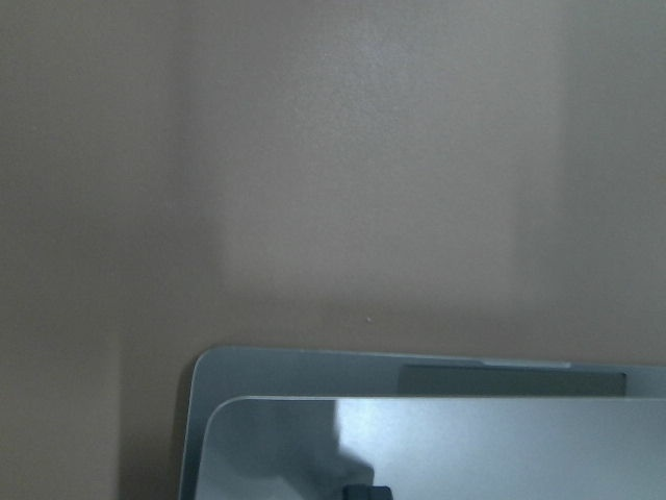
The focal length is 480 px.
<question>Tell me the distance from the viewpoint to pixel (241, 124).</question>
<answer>Somewhere near 20.0 cm.</answer>
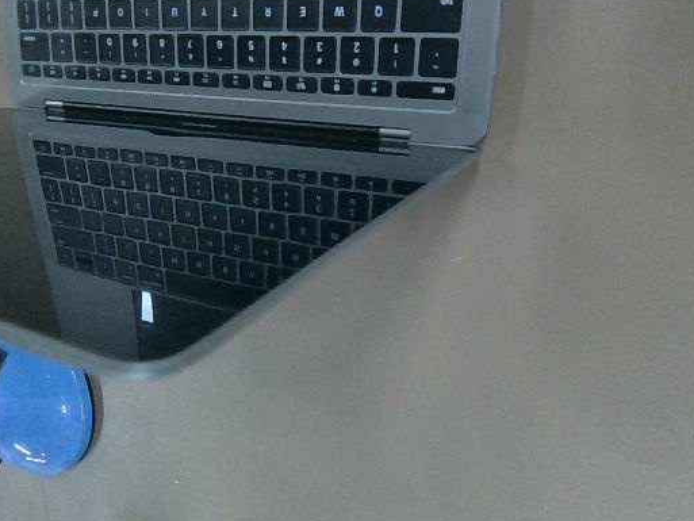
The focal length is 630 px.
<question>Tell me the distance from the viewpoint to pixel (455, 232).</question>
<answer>Somewhere near 29.1 cm.</answer>
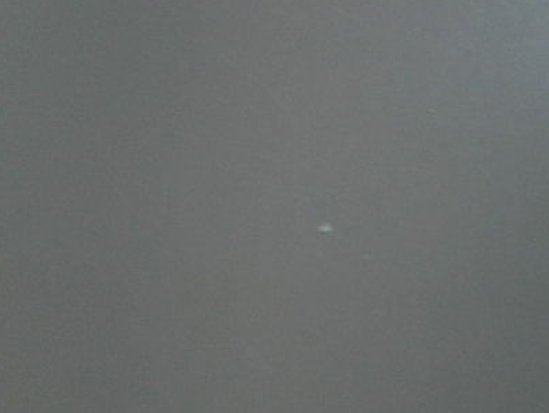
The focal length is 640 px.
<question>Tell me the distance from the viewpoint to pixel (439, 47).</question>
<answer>Somewhere near 33.4 cm.</answer>
